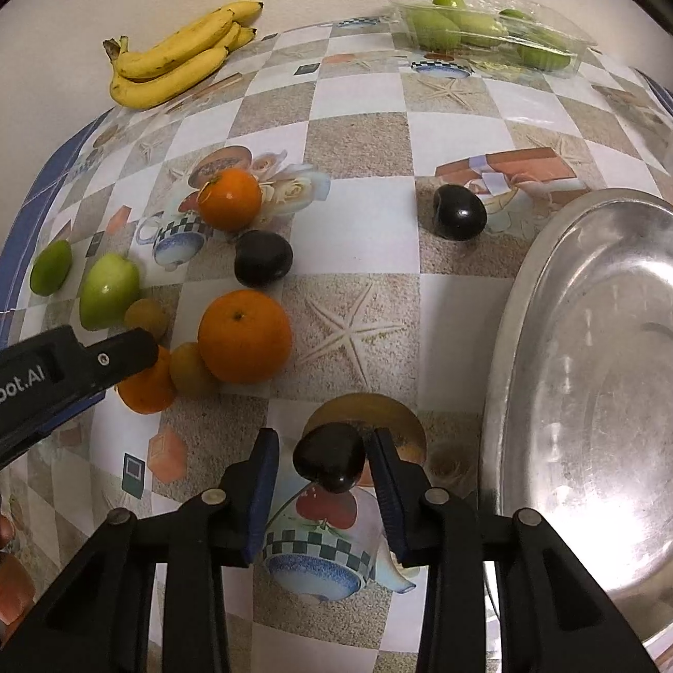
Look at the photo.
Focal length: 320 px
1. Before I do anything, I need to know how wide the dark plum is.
Something like 0.026 m.
